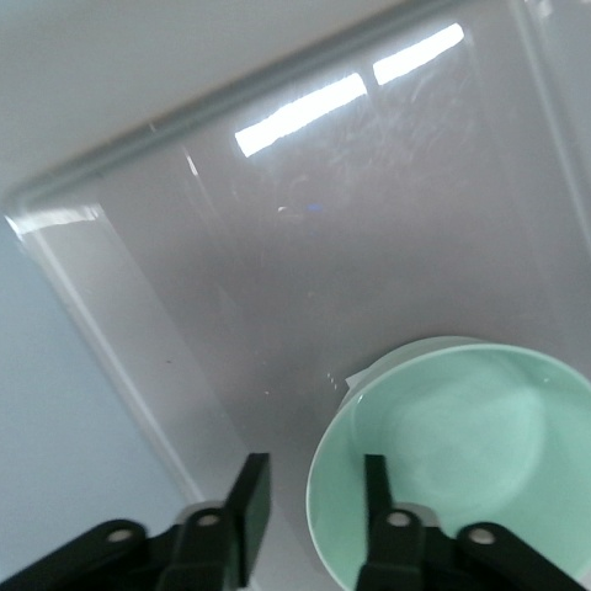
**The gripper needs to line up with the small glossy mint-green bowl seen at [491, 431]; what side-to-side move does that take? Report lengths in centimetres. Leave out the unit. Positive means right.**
+7.5

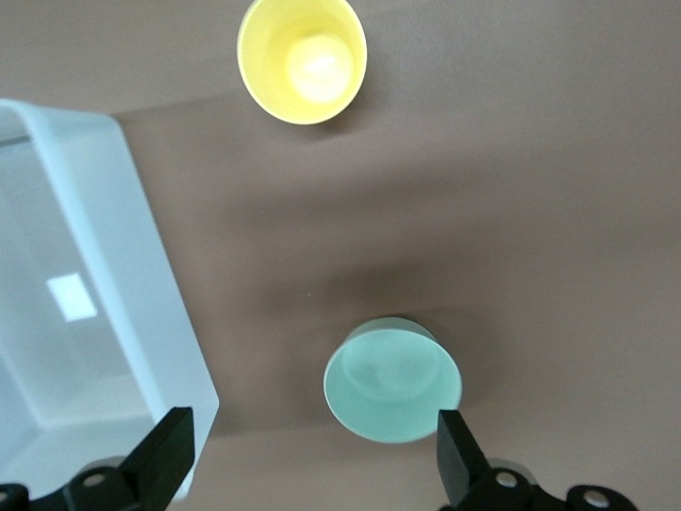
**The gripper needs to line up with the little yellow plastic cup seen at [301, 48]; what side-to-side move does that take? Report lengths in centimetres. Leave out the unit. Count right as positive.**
-2.1

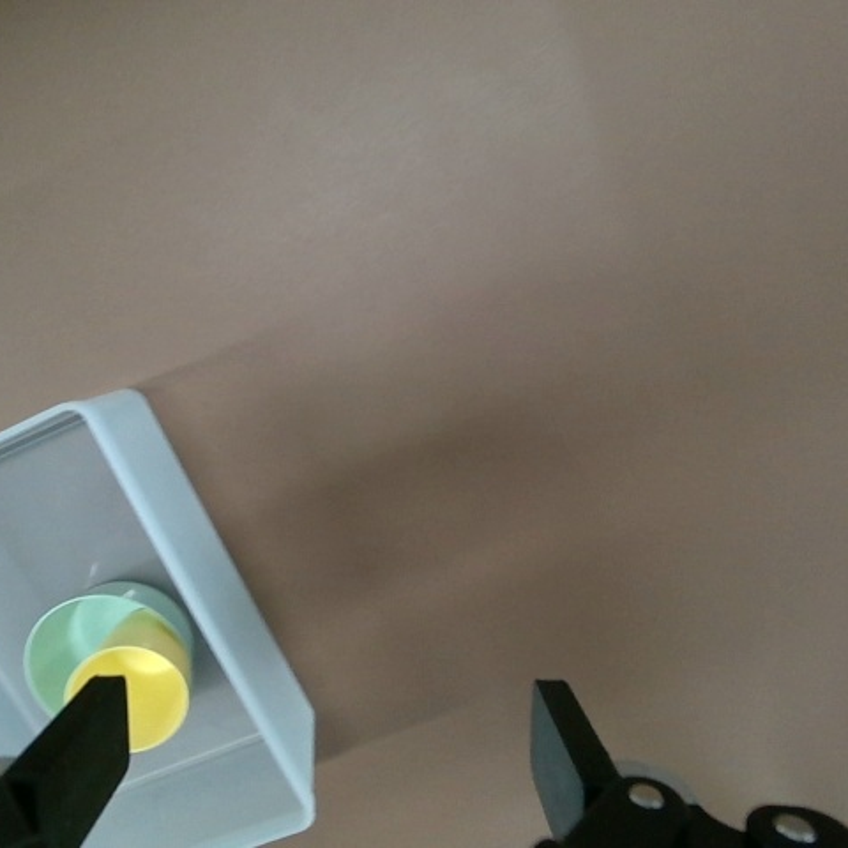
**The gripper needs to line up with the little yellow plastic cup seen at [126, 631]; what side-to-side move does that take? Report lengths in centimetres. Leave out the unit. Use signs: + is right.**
-16.4

